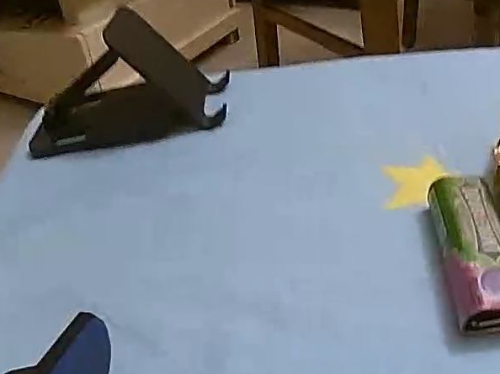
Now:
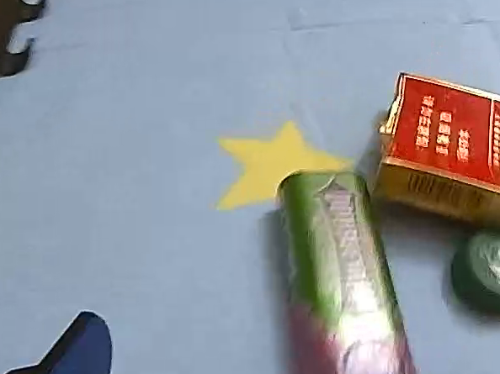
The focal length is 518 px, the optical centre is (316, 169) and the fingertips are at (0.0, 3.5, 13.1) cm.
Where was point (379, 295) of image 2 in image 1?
out of view
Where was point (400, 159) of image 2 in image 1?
out of view
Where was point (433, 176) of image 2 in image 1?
out of view
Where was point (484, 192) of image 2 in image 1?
out of view
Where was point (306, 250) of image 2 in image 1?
[452, 219]
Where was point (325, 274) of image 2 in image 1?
[465, 231]
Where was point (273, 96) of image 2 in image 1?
[414, 137]
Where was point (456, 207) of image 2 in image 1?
out of view
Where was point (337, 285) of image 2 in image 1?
[474, 237]
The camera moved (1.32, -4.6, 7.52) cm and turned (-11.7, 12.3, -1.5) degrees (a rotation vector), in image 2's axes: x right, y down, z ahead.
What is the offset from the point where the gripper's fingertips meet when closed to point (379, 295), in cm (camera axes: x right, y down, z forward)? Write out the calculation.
Same point in image 1: out of view, so can't triangulate
Estimated depth ≈ 13.9 cm
Right of the camera = (x - centre x) * depth / focal length = (379 - 316) * 13.9 / 518 = 1.7 cm
Down from the camera = (y - centre y) * depth / focal length = (295 - 169) * 13.9 / 518 = 3.4 cm
Offset = (right, down, depth) - fingertips = (1.7, 3.4, 13.9) - (0.0, 3.5, 13.1) = (1.7, -0.1, 0.8) cm
Between the fingers? maybe
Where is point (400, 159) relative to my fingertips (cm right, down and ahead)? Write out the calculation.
Same point in image 1: out of view, so can't triangulate
Estimated depth ≈ 15.9 cm
Right of the camera = (x - centre x) * depth / focal length = (400 - 316) * 15.9 / 518 = 2.6 cm
Down from the camera = (y - centre y) * depth / focal length = (159 - 169) * 15.9 / 518 = -0.3 cm
Offset = (right, down, depth) - fingertips = (2.6, -0.3, 15.9) - (0.0, 3.5, 13.1) = (2.6, -3.8, 2.8) cm
Between the fingers? no
